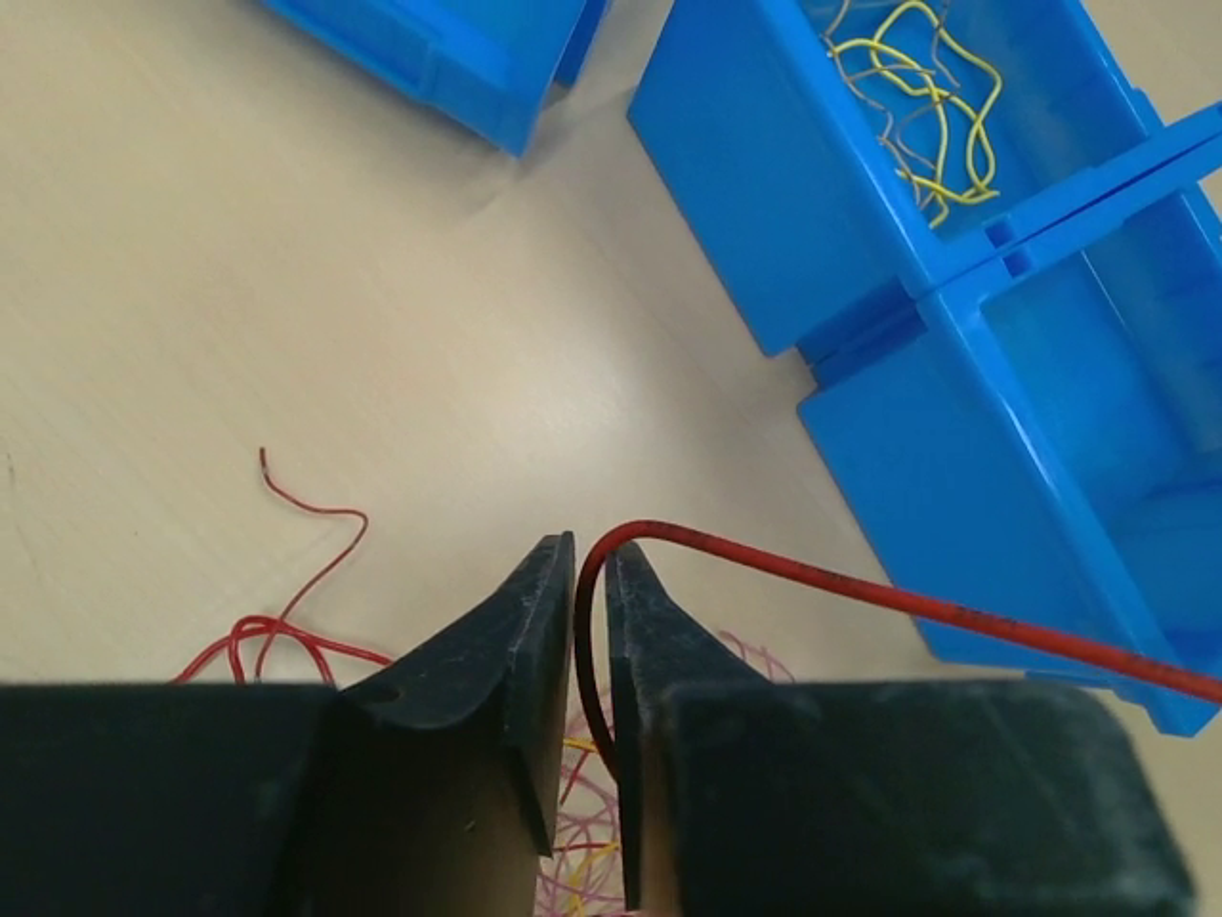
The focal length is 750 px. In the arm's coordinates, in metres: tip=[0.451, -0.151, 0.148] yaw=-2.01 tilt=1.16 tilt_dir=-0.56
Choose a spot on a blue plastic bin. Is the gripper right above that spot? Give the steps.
Blue plastic bin: pixel (482, 62)
Where the gripper would land: (506, 602)
Offset right in the image ~ -0.022 m
Offset up in the image ~ 0.175 m
Image right, in the arm's axes = (cos(yaw), sin(yaw)) = (cos(-2.01), sin(-2.01)) = (-0.425, -0.905)
Image up, in the arm's axes = (-sin(yaw), cos(yaw)) = (0.905, -0.425)
Move = offset right * image right + offset up * image up = -0.022 * (-0.425, -0.905) + 0.175 * (0.905, -0.425) = (0.168, -0.054) m
New position = tip + move = (0.451, -0.151) + (0.168, -0.054) = (0.619, -0.205) m
Length of the move = sqrt(0.168**2 + (-0.054)**2) = 0.176 m
Lined up (within 0.02 m)? 0.176 >= 0.02, so no
